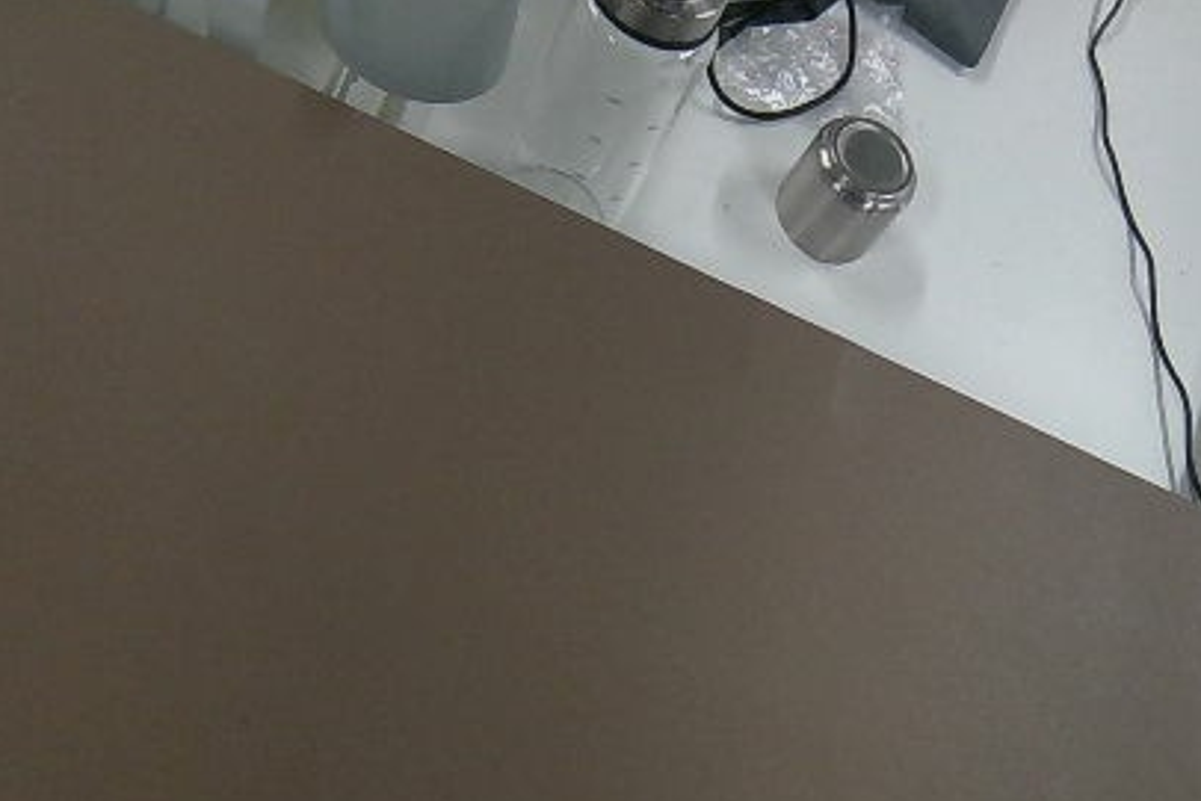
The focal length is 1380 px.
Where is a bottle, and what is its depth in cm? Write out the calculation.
Position in the image: (634, 39)
Endpoints: (574, 4), (703, 64)
Size in the image = √((703 − 574)² + (64 − 4)²) = 142 px
Real size ≈ 5.2 cm
Depth = focal length × real size / size in the image = 1380 × 5.2 / 142 = 50.5 cm
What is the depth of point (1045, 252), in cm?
77.5
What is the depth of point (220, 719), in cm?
40.4
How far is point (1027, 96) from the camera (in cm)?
81.7
